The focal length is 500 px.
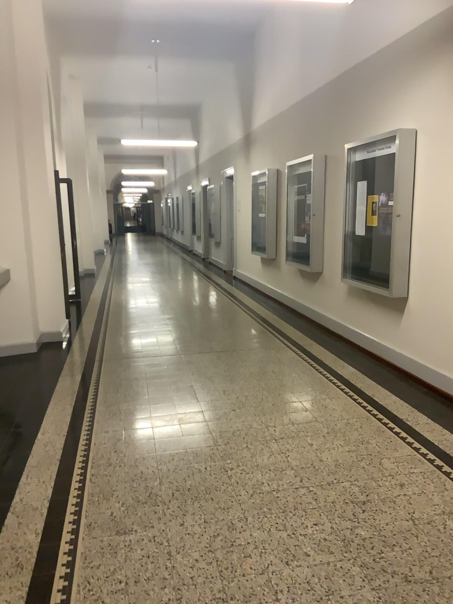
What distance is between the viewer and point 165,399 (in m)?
4.14

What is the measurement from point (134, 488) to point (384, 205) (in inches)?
137

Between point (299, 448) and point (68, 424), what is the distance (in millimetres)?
1674

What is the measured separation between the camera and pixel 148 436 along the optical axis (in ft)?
11.3

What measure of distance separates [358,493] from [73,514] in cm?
151

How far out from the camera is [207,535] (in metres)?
2.39

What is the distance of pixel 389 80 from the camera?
181 inches

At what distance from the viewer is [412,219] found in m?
4.45

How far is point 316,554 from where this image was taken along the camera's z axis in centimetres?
227

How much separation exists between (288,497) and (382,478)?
590mm

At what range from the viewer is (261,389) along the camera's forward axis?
434cm

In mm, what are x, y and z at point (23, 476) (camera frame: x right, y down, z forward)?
(-1182, 1061, 2947)

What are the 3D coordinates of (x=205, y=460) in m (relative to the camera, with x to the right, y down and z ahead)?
(-0.13, 1.02, 3.12)

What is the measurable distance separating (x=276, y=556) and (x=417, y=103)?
3.72 m

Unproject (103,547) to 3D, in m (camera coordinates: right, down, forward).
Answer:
(-0.56, 1.16, 2.32)

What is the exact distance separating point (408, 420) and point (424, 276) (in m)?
1.38

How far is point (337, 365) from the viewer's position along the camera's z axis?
489cm

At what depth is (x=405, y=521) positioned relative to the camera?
2.49m
